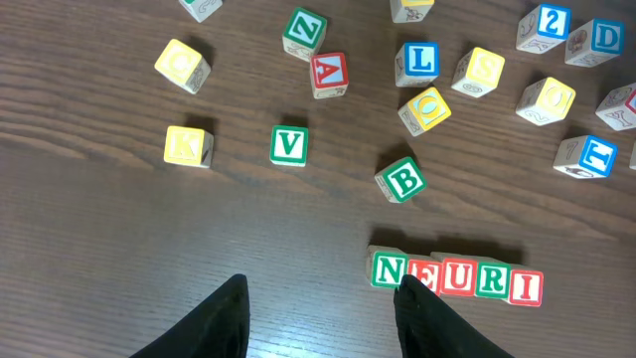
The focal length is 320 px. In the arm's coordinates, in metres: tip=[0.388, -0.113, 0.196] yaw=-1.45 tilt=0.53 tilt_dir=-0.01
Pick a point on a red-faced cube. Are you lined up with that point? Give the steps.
Red-faced cube: at (330, 76)
Where the gripper would land: (301, 231)
Gap right in the picture ≈ 0.022 m
Gap up in the picture ≈ 0.133 m
Picture right, in the arm's axes = (cos(yaw), sin(yaw)) = (cos(-1.45), sin(-1.45)) = (0.121, -0.993)
Picture up, in the arm's axes = (-sin(yaw), cos(yaw)) = (0.993, 0.121)
Move = gap right × picture right + gap up × picture up = 0.022 × (0.121, -0.993) + 0.133 × (0.993, 0.121) = (0.135, -0.006) m
New position = tip + move = (0.388, -0.113) + (0.135, -0.006) = (0.523, -0.119) m
Distance to move = √(0.135² + (-0.006)²) = 0.135 m
Lined up (within 0.02 m)? 0.135 ≥ 0.02, so no
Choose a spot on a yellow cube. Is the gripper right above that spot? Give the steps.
Yellow cube: at (422, 113)
Where the gripper would land: (301, 231)
Gap right in the picture ≈ 0.102 m
Gap up in the picture ≈ 0.103 m
Picture right, in the arm's axes = (cos(yaw), sin(yaw)) = (cos(-1.45), sin(-1.45)) = (0.121, -0.993)
Picture up, in the arm's axes = (-sin(yaw), cos(yaw)) = (0.993, 0.121)
Move = gap right × picture right + gap up × picture up = 0.102 × (0.121, -0.993) + 0.103 × (0.993, 0.121) = (0.115, -0.089) m
New position = tip + move = (0.388, -0.113) + (0.115, -0.089) = (0.503, -0.202) m
Distance to move = √(0.115² + (-0.089)²) = 0.145 m
Lined up (within 0.02 m)? 0.145 ≥ 0.02, so no
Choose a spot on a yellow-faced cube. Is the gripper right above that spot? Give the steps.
Yellow-faced cube: at (480, 68)
Where the gripper would land: (301, 231)
Gap right in the picture ≈ 0.155 m
Gap up in the picture ≈ 0.145 m
Picture right, in the arm's axes = (cos(yaw), sin(yaw)) = (cos(-1.45), sin(-1.45)) = (0.121, -0.993)
Picture up, in the arm's axes = (-sin(yaw), cos(yaw)) = (0.993, 0.121)
Move = gap right × picture right + gap up × picture up = 0.155 × (0.121, -0.993) + 0.145 × (0.993, 0.121) = (0.163, -0.136) m
New position = tip + move = (0.388, -0.113) + (0.163, -0.136) = (0.551, -0.249) m
Distance to move = √(0.163² + (-0.136)²) = 0.212 m
Lined up (within 0.02 m)? 0.212 ≥ 0.02, so no
